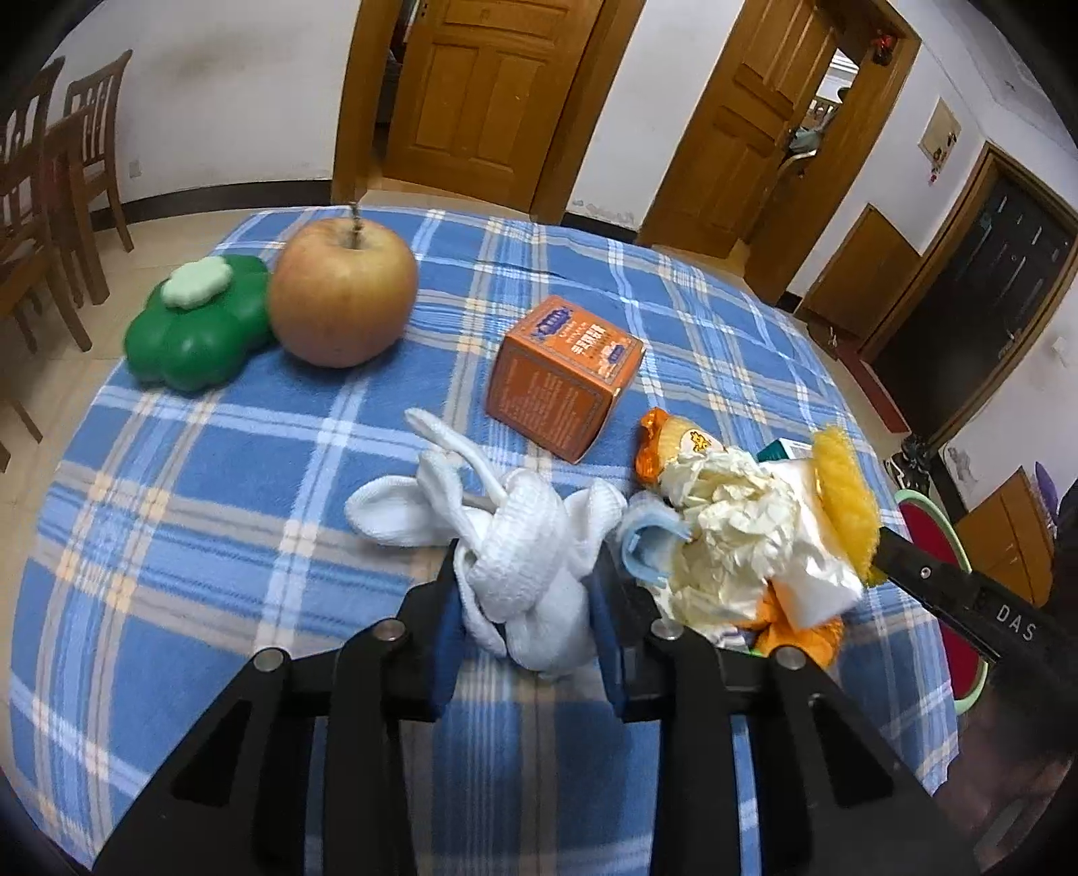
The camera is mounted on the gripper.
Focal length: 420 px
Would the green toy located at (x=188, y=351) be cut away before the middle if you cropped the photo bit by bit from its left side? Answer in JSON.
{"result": "yes"}

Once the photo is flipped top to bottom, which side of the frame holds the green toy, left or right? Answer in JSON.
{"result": "left"}

